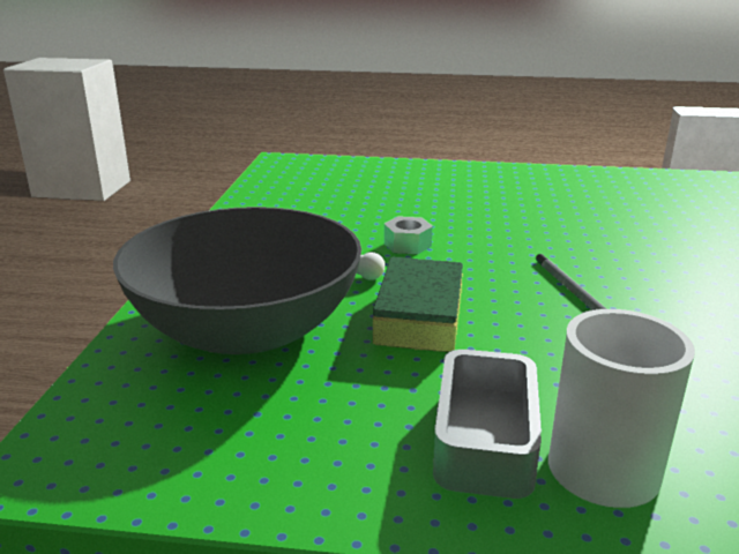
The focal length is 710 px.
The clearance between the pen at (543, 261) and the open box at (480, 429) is 11.2 cm.
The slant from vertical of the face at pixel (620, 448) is 0°.
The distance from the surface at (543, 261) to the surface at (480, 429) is 24.2 cm.
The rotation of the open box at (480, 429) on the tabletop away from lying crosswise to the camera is 80°.
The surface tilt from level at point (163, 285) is 50°.
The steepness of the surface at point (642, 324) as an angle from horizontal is 89°.
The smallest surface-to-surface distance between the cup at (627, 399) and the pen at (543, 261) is 11.4 cm.
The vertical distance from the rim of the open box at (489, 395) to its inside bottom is 2.4 cm.
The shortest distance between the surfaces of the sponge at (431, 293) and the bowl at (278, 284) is 2.0 cm.
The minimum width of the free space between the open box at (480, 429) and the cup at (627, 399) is 0.8 cm.
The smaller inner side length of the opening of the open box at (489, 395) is 4.3 cm.
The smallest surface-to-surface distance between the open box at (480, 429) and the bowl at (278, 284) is 8.2 cm.
